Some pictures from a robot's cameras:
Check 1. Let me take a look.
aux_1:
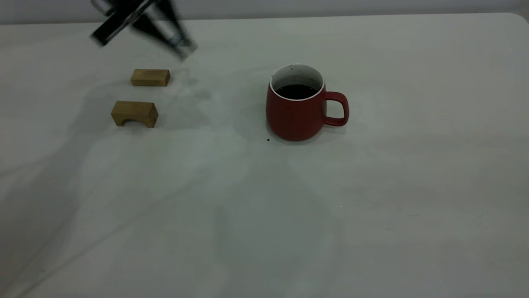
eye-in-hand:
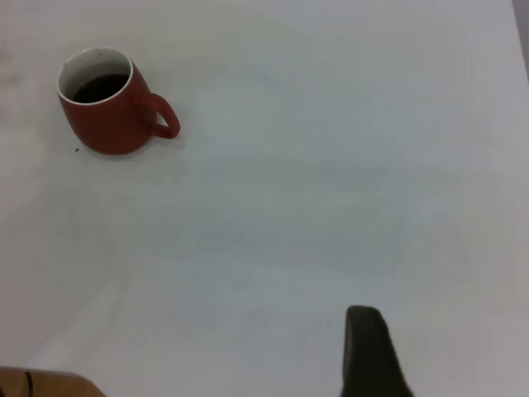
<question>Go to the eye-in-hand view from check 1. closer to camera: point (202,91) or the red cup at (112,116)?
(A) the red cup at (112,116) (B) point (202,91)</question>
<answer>A</answer>
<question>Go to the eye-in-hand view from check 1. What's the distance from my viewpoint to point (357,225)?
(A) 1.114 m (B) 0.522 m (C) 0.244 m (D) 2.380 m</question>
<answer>B</answer>
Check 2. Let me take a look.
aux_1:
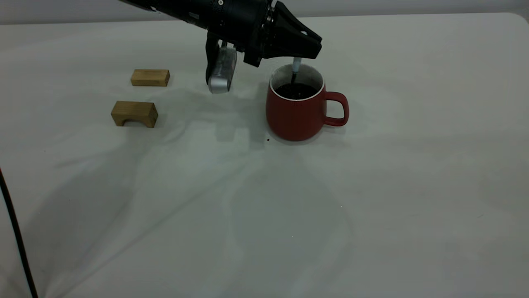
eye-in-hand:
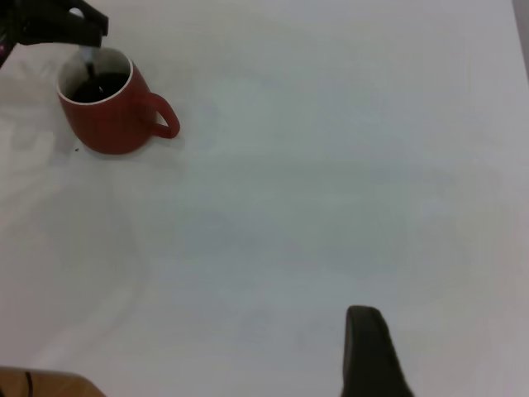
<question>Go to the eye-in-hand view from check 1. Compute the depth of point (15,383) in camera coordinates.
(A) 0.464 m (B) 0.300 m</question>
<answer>A</answer>
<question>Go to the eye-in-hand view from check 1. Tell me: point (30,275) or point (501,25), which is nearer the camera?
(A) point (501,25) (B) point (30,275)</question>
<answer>B</answer>
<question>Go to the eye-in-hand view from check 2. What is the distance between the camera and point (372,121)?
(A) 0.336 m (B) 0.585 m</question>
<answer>B</answer>
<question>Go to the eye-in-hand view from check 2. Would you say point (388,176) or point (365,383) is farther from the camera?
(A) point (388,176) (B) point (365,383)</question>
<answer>A</answer>
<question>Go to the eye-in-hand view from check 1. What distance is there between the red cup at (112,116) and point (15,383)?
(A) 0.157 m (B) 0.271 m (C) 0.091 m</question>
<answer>B</answer>
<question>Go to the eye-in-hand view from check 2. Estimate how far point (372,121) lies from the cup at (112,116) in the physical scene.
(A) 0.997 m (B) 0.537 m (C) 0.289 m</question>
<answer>C</answer>
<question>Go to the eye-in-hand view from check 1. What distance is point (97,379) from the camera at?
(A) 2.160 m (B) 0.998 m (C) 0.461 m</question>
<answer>C</answer>
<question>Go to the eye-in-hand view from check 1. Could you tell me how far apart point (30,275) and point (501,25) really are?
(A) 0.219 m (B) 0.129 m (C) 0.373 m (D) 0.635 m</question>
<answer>D</answer>
